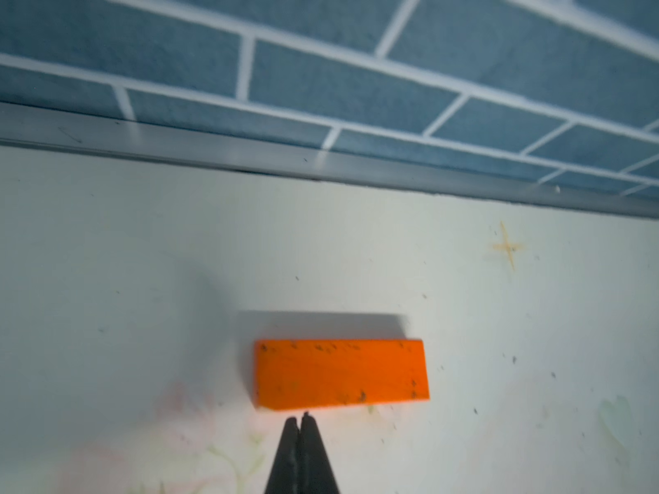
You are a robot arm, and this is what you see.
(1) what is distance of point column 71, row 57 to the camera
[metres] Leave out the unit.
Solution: 0.119
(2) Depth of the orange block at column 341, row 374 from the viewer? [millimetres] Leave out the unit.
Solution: 130
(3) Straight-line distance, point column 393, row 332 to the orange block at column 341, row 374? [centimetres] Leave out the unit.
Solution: 4.5
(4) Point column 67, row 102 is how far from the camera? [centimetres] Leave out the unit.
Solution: 13.8
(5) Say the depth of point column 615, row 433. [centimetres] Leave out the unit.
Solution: 20.5
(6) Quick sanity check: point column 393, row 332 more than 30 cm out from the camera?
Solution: no
